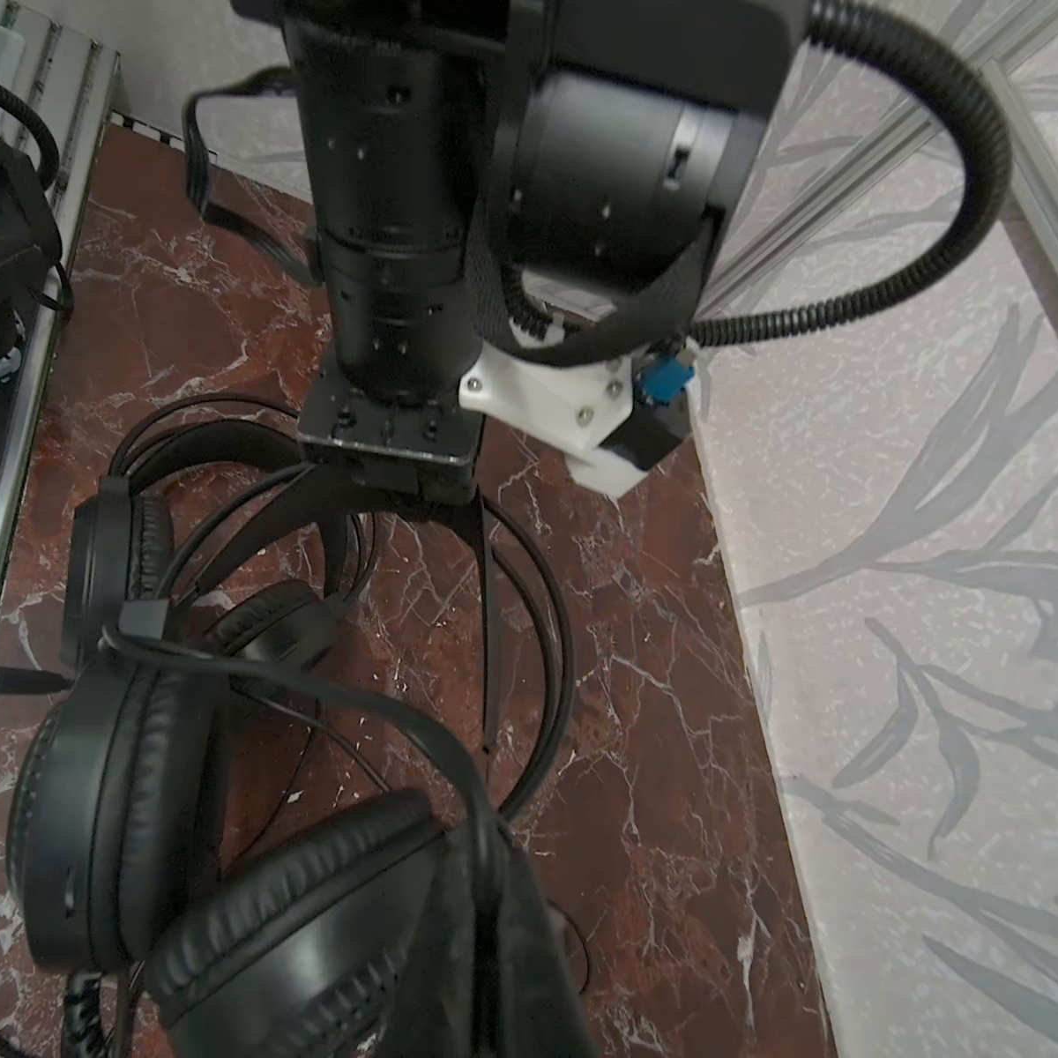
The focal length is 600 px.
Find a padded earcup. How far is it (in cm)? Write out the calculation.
Location: (295, 883)
Edge pixels: (260, 860), (305, 924)
Apparent span = √((305 − 260)² + (924 − 860)²) = 78 px
Real span ≈ 2.2 cm
Distance from the camera = focal length × real span ÷ apparent span = 600 × 2.2 ÷ 78 = 16.9 cm
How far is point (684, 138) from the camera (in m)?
0.131
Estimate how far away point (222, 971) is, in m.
0.167
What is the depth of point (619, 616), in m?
0.624
